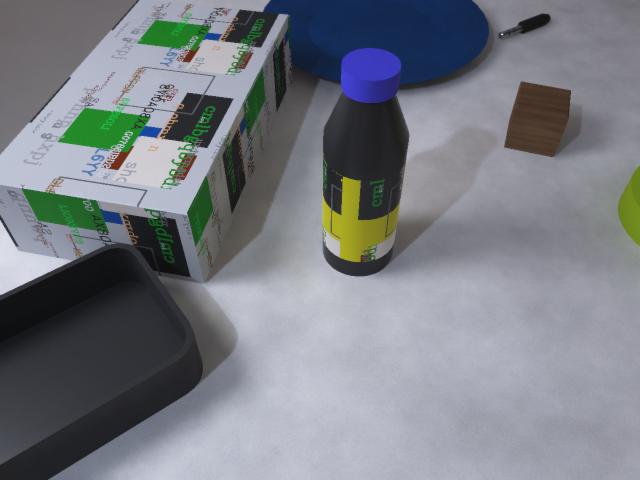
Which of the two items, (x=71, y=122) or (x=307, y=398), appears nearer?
(x=307, y=398)

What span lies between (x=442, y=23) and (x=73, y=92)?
367 mm

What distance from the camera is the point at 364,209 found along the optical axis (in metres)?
0.338

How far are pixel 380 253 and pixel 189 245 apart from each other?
11.9cm

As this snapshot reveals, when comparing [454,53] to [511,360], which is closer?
[511,360]

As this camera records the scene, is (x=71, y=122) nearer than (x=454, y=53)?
Yes

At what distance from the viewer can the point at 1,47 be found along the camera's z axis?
172.3 cm

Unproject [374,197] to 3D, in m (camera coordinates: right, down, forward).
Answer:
(0.031, -0.024, 0.332)

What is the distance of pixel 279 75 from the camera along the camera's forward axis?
1.588 ft

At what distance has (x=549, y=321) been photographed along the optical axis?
362mm

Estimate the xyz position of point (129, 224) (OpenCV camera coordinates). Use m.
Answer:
(-0.114, -0.009, 0.350)

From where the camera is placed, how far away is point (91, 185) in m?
0.347

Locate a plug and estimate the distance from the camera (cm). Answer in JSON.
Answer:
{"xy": [527, 25], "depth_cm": 58.3}

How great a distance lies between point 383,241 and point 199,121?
0.476 feet

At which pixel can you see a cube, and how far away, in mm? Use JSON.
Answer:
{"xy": [538, 119], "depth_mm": 444}

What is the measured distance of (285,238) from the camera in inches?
16.05

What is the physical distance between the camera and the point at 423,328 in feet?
1.177

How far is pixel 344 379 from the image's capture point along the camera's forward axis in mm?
336

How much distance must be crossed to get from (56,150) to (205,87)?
0.358 ft
